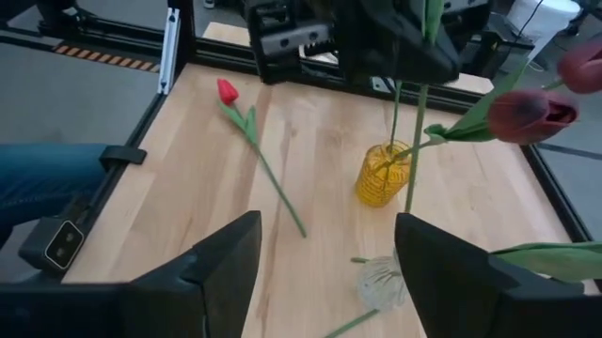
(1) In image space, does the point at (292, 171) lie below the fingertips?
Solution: no
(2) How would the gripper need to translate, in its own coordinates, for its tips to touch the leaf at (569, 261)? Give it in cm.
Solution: 13.6 centimetres to the right, 5.0 centimetres down, 4.2 centimetres forward
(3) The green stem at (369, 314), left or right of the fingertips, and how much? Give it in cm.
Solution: 7.0 centimetres to the right
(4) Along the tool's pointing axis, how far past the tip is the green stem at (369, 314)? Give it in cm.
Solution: ~18.9 centimetres
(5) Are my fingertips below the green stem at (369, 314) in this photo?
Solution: no
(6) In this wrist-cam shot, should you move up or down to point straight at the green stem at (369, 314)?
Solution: down
